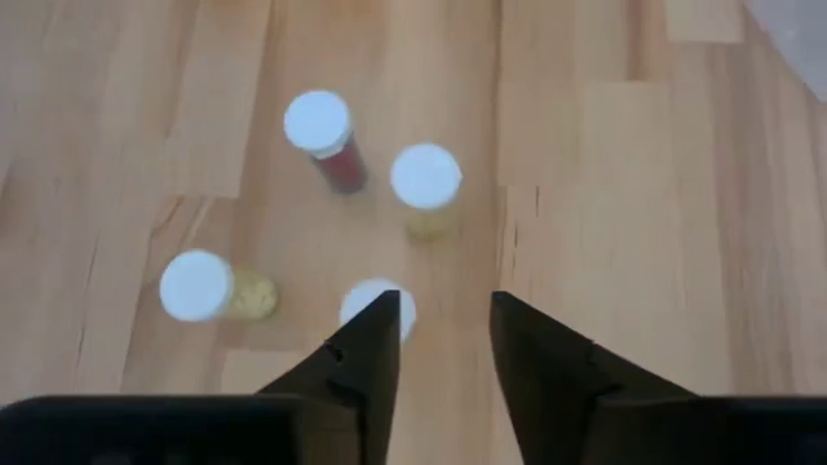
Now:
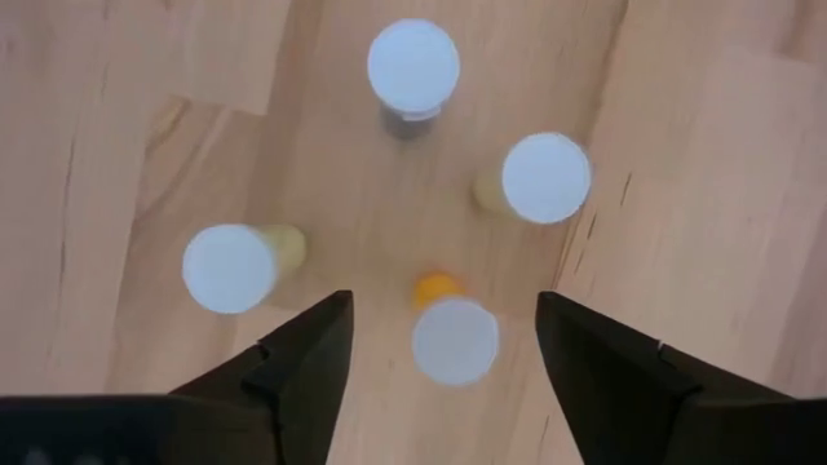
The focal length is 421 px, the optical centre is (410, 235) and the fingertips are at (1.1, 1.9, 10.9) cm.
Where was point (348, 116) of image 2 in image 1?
[300, 187]
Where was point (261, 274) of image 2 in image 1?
[222, 284]
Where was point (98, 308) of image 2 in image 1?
[109, 370]
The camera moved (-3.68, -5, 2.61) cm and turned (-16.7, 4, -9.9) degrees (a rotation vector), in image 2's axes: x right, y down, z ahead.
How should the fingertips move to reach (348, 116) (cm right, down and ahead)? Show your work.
Match in image 1: (300, 187)
Lens distortion: small
With the camera's turn undone = (300, 187) rotated by (16.7, -4, 9.9) degrees = (279, 29)
Parallax in y = 29 − 116 = -87 px
Pixels from centre = 29 − 235 = -206 px
Depth = (focal length × move down − pixels from centre × move ahead) ÷ parallax = (421 × (-5) − (-206) × 2.61) ÷ (-87) = (-2105 − (-537.66)) ÷ (-87) = -1567.34 ÷ (-87) = 18.0 cm
Right of the camera = (x − centre x) × depth ÷ focal length = (348 − 410) × 18.0 ÷ 421 = -2.7 cm
Down from the camera = (y − centre y) × depth ÷ focal length = (116 − 235) × 18.0 ÷ 421 = -5.1 cm
From the fingertips = (right, down, depth) − fingertips = (-2.7, -5.1, 18.0) − (1.1, 1.9, 10.9) = (-3.8, -7.0, 7.1) cm
Would closing now pinch that exact spot? no
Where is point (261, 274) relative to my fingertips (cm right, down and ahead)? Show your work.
Match in image 1: (222, 284)
Lens distortion: small
With the camera's turn undone = (222, 284) rotated by (16.7, -4, 9.9) degrees = (186, 122)
Parallax in y = 122 − 274 = -152 px
Pixels from centre = 122 − 235 = -113 px
Depth = (focal length × move down − pixels from centre × move ahead) ÷ parallax = (421 × (-5) − (-113) × 2.61) ÷ (-152) = (-2105 − (-294.93)) ÷ (-152) = -1810.07 ÷ (-152) = 11.9 cm
Right of the camera = (x − centre x) × depth ÷ focal length = (261 − 410) × 11.9 ÷ 421 = -4.2 cm
Down from the camera = (y − centre y) × depth ÷ focal length = (274 − 235) × 11.9 ÷ 421 = 1.1 cm
From the fingertips = (right, down, depth) − fingertips = (-4.2, 1.1, 11.9) − (1.1, 1.9, 10.9) = (-5.3, -0.8, 1.0) cm
Would closing now pinch that exact spot? no
